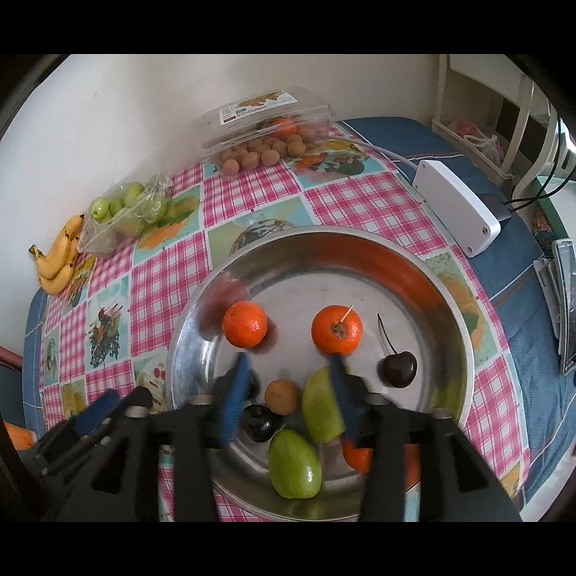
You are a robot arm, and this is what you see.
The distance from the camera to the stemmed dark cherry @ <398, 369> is 5.4 inches.
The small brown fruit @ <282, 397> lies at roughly 5.6 inches from the camera.
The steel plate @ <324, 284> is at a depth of 7.4 inches.
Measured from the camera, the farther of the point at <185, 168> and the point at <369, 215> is the point at <185, 168>.
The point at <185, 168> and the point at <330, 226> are 13.0 inches apart.
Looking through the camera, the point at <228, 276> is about 7.1 inches away.
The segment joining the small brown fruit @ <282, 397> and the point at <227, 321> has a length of 2.7 inches.
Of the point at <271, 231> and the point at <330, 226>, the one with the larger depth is the point at <271, 231>.
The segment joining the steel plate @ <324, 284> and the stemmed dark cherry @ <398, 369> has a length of 3.7 inches.
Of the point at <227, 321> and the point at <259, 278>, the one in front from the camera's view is the point at <227, 321>.
